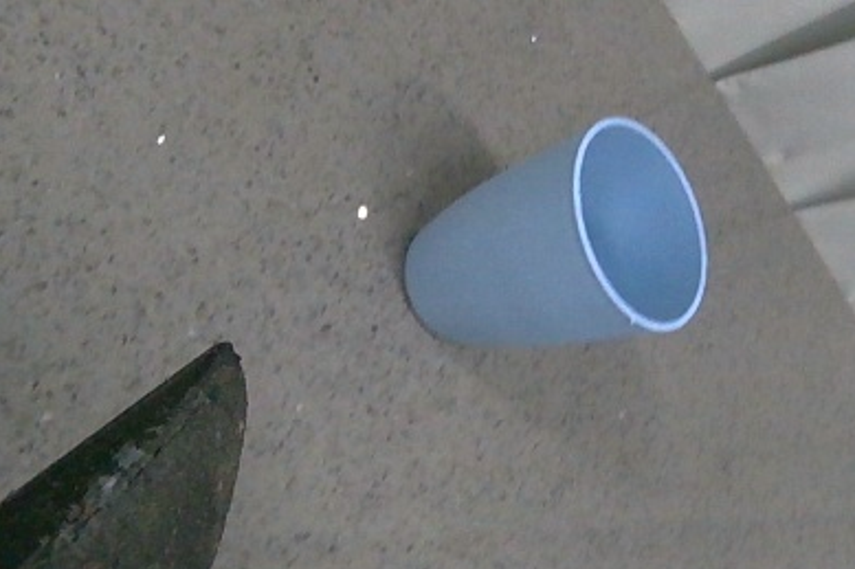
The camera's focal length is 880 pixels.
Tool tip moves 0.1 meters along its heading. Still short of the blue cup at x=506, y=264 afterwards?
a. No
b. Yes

b

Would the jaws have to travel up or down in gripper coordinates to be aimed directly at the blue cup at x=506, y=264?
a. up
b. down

b

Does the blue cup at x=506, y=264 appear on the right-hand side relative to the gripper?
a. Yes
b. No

b

